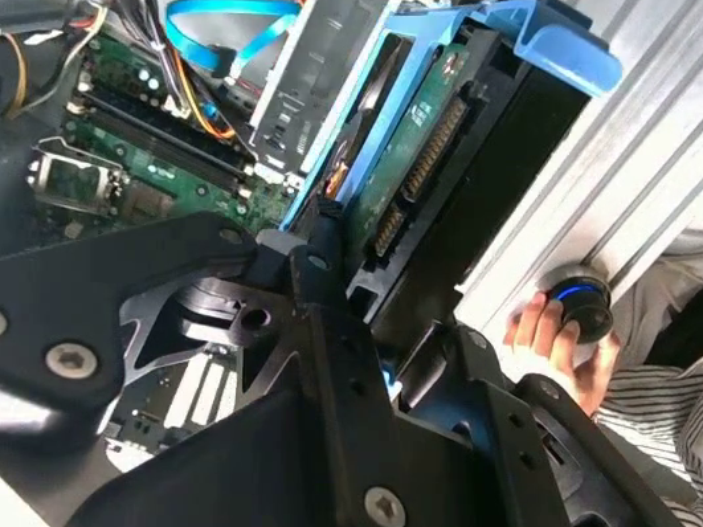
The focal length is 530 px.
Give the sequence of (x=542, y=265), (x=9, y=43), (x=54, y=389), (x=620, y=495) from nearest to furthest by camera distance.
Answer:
1. (x=54, y=389)
2. (x=620, y=495)
3. (x=9, y=43)
4. (x=542, y=265)

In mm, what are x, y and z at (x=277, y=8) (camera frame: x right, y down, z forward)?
(-44, -151, 314)

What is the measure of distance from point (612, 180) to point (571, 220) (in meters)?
0.05

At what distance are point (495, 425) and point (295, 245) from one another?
6.1 cm

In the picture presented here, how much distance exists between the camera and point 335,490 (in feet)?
0.20

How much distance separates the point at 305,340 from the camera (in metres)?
0.09

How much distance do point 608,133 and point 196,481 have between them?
483mm

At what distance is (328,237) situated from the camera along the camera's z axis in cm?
14.1

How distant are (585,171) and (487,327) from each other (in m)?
0.18

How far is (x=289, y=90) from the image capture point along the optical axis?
0.30 meters

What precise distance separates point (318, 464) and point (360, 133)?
0.13m

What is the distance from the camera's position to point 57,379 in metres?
0.06

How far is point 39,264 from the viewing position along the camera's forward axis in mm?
77

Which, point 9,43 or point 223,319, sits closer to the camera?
point 223,319

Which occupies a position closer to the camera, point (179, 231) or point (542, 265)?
point (179, 231)

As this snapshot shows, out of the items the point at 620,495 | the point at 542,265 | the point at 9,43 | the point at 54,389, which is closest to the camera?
the point at 54,389

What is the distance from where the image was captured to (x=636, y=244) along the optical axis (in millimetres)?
508

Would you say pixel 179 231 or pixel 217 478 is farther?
pixel 179 231

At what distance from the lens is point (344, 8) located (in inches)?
10.79

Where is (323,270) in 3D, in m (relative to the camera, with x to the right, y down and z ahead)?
(-0.006, 0.002, 0.119)

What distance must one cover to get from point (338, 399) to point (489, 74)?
7.4 centimetres

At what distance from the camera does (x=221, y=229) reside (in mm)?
109

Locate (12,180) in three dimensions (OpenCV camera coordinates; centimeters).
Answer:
(-26.8, -6.5, 40.4)
